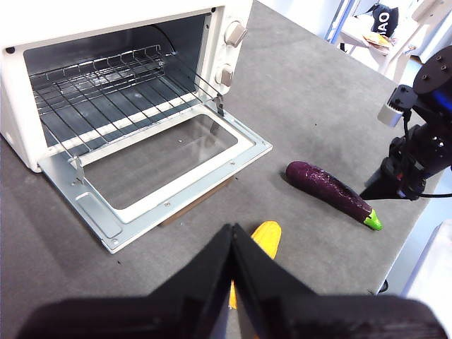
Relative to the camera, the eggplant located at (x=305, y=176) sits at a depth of 51 cm.
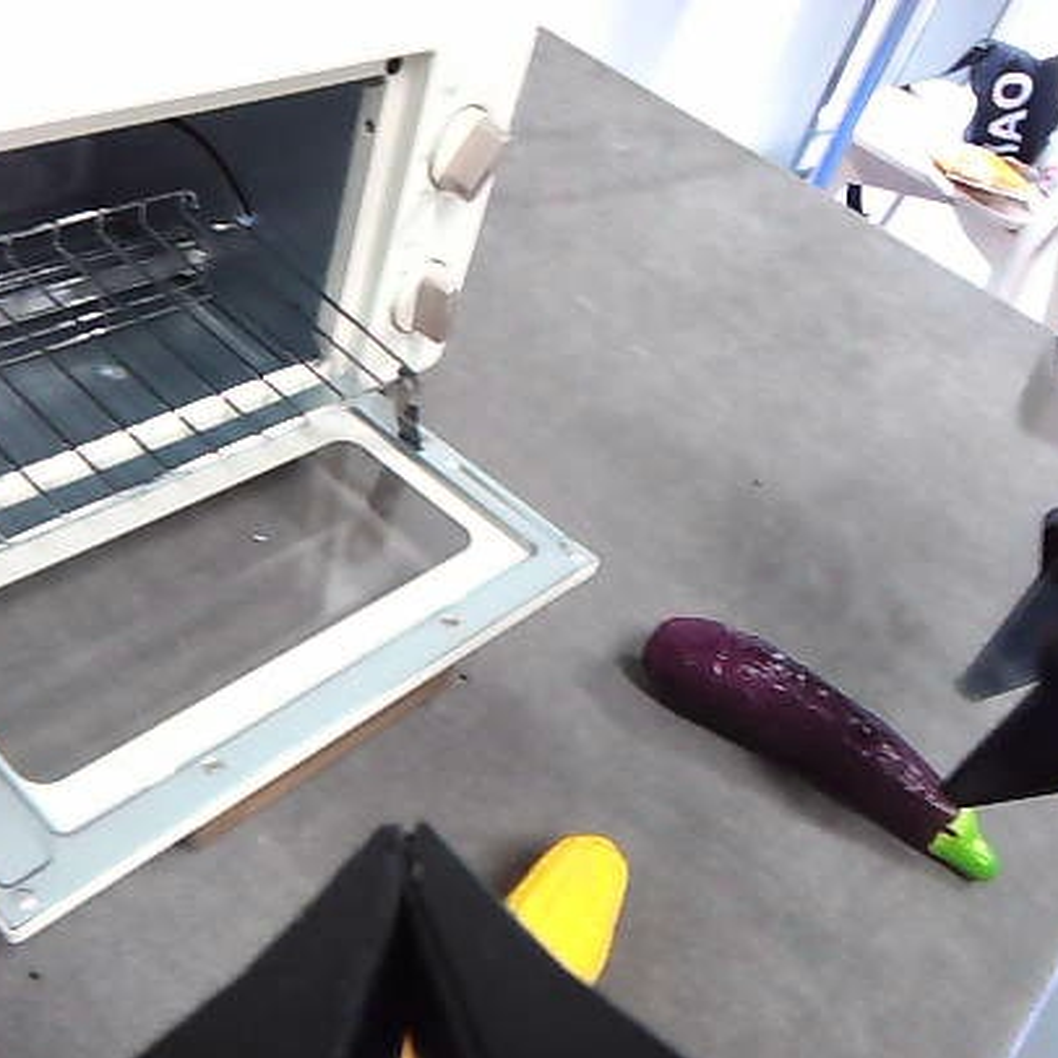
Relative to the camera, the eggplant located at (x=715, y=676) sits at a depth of 51 cm.
